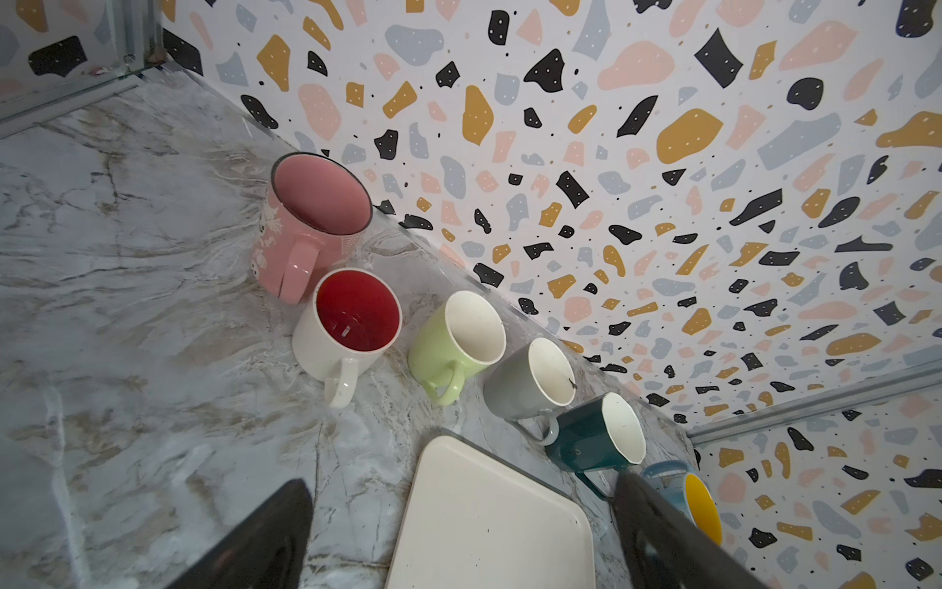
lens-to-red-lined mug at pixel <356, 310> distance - 14.3 in
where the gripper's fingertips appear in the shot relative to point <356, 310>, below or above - Below
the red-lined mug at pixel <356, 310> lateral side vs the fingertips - Left
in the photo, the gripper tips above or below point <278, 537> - Above
